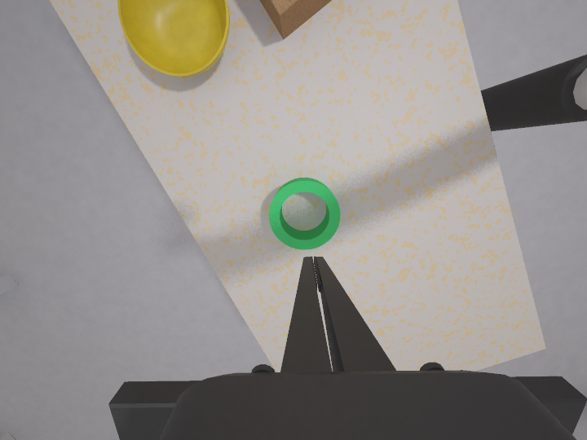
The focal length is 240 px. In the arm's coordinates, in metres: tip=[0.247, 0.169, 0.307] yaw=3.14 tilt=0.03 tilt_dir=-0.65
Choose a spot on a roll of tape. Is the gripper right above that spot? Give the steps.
Roll of tape: pixel (308, 235)
Where the gripper would land: (305, 189)
Gap right in the picture ≈ 0.004 m
Gap up in the picture ≈ -0.071 m
Picture right, in the arm's axes = (cos(yaw), sin(yaw)) = (cos(3.14), sin(3.14)) = (-1.000, 0.002)
Picture up, in the arm's axes = (-sin(yaw), cos(yaw)) = (-0.002, -1.000)
Move = gap right · picture right + gap up · picture up = 0.004 · (-1.000, 0.002) + (-0.071) · (-0.002, -1.000) = (-0.004, 0.071) m
Goal = tip + move = (0.247, 0.169) + (-0.004, 0.071) = (0.243, 0.240) m
Length of the move = √((-0.004)² + 0.071²) = 0.071 m
Lined up (within 0.02 m)? 0.071 ≥ 0.02, so no
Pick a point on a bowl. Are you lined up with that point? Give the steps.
Bowl: pixel (176, 33)
Where the gripper would land: (305, 189)
Gap right in the picture ≈ -0.182 m
Gap up in the picture ≈ 0.228 m
Picture right, in the arm's axes = (cos(yaw), sin(yaw)) = (cos(3.14), sin(3.14)) = (-1.000, 0.002)
Picture up, in the arm's axes = (-sin(yaw), cos(yaw)) = (-0.002, -1.000)
Move = gap right · picture right + gap up · picture up = -0.182 · (-1.000, 0.002) + 0.228 · (-0.002, -1.000) = (0.182, -0.228) m
Goal = tip + move = (0.247, 0.169) + (0.182, -0.228) = (0.429, -0.059) m
Length of the move = √(0.182² + (-0.228)²) = 0.292 m
Lined up (within 0.02 m)? 0.292 ≥ 0.02, so no
